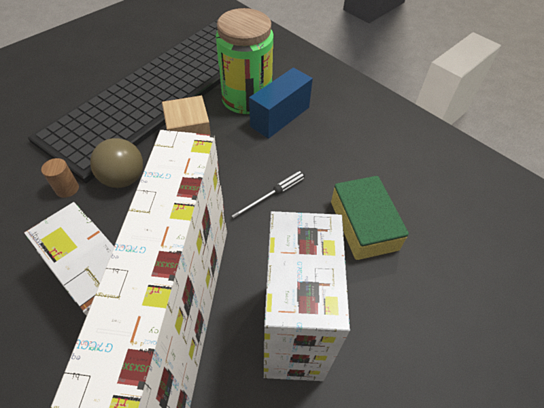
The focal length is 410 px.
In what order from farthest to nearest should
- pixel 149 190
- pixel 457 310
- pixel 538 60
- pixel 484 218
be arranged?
pixel 538 60, pixel 484 218, pixel 457 310, pixel 149 190

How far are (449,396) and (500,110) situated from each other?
2.039 m

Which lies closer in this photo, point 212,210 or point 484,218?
point 212,210

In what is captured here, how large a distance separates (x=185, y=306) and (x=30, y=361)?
0.217 meters

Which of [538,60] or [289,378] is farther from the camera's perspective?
[538,60]

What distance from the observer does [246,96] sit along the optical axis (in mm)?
625

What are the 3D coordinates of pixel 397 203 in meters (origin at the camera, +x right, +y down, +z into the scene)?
(0.173, 0.000, 0.561)

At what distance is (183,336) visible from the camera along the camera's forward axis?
345 mm

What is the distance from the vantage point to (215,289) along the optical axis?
48.1 cm

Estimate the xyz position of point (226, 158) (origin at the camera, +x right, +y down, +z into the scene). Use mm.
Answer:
(-68, -67, 604)

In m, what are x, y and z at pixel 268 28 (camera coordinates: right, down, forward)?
(-0.005, -0.244, 0.564)

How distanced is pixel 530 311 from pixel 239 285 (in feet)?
1.119

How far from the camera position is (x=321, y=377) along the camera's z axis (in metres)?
0.409

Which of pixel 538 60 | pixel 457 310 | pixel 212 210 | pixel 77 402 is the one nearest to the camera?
pixel 77 402

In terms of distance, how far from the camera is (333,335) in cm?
30.7

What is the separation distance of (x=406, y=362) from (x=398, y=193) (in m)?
0.232

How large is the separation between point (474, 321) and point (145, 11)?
817 millimetres

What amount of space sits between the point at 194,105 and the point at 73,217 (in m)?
0.235

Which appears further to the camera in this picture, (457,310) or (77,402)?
(457,310)

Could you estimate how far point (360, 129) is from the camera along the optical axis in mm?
647

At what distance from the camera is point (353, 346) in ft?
1.459

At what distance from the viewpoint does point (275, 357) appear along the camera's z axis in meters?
0.360

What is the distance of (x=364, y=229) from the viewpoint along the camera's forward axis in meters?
0.487
